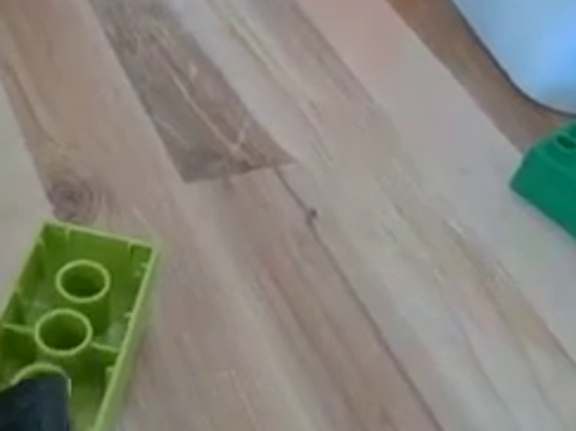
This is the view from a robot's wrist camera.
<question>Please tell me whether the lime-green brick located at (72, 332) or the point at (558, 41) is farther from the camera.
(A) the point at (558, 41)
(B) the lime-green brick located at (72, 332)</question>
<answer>A</answer>
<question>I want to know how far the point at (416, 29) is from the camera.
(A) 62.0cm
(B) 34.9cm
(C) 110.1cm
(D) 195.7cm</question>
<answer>B</answer>
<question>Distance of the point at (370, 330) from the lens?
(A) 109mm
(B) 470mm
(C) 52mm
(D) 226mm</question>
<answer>D</answer>
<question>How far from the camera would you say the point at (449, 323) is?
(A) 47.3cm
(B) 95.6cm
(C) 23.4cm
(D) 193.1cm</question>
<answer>C</answer>
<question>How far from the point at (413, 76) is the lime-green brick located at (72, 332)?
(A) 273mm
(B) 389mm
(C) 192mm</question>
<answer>C</answer>
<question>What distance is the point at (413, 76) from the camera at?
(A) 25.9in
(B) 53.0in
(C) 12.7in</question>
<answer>C</answer>
